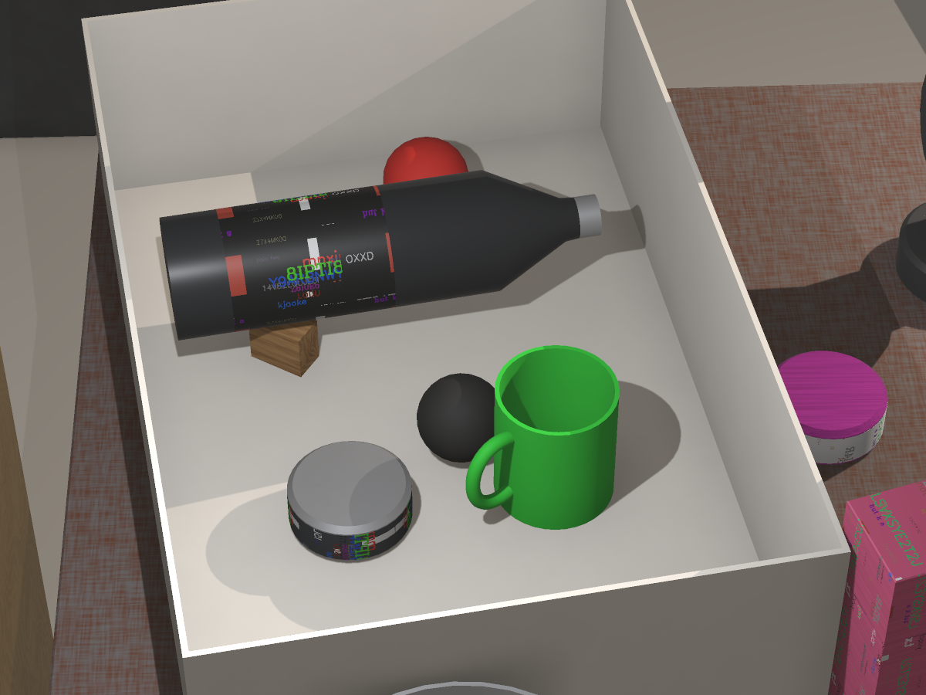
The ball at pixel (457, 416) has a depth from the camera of 1.8 meters.
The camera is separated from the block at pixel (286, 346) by 1.9 meters.
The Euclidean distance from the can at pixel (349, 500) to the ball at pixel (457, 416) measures 0.1 meters.
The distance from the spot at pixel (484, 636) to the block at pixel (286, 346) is 0.4 meters.
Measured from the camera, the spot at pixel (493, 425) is 1.8 meters away.
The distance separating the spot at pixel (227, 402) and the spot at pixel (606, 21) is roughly 0.4 meters.
